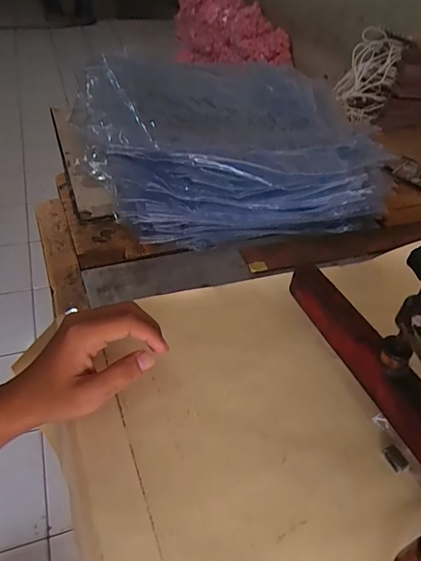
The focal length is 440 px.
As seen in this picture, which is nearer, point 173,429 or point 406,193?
point 173,429

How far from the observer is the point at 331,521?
31.2cm

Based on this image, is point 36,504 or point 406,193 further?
point 36,504

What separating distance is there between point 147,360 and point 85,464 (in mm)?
92

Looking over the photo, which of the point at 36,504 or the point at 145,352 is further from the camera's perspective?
the point at 36,504

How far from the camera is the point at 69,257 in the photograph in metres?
0.506

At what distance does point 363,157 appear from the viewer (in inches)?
22.65

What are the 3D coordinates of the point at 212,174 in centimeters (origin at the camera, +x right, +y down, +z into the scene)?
(0.2, -12.1, 50.4)

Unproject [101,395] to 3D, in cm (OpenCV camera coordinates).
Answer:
(-8.2, 8.7, 33.2)

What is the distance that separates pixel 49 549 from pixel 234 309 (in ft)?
3.394

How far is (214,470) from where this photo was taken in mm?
335

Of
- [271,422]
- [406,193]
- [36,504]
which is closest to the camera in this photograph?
[271,422]

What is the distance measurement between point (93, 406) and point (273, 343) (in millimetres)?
188

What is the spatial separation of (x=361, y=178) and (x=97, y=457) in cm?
43.0

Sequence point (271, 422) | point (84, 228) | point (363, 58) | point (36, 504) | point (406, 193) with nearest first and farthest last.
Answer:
point (271, 422)
point (84, 228)
point (406, 193)
point (363, 58)
point (36, 504)

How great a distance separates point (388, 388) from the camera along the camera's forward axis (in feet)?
1.099

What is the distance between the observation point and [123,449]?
343 mm

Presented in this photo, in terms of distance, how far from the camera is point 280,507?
31.8 cm

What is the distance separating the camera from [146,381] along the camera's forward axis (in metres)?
0.384

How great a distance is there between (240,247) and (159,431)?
0.890 ft

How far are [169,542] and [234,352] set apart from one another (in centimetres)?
17.3

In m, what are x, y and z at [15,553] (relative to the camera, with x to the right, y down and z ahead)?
(-0.496, 0.695, 1.120)

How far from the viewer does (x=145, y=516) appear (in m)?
0.306
